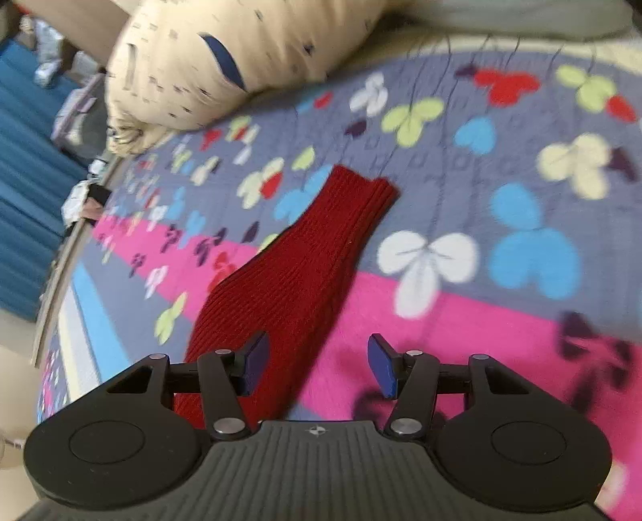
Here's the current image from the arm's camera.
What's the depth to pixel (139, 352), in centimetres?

37.6 centimetres

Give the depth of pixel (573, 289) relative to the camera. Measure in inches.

5.1 inches

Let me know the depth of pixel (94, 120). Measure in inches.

51.8 inches

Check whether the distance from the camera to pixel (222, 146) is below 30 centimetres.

Nope

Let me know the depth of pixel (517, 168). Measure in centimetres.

17.9 centimetres

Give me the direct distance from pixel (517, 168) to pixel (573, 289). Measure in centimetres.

10.1 centimetres

